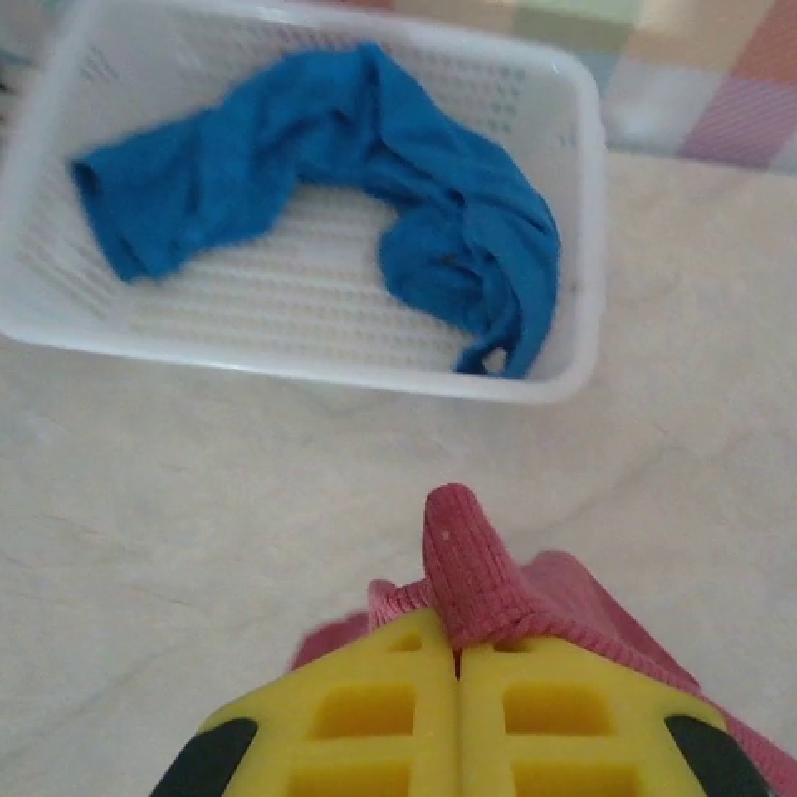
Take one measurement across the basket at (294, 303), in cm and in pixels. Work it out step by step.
Actual span ≈ 35.3 cm
Edges: (7, 154), (602, 228)
Span in pixels = √((602 - 7)² + (228 - 154)²) = 600 px
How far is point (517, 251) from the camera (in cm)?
40.2
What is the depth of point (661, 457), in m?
0.48
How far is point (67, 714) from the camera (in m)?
0.38
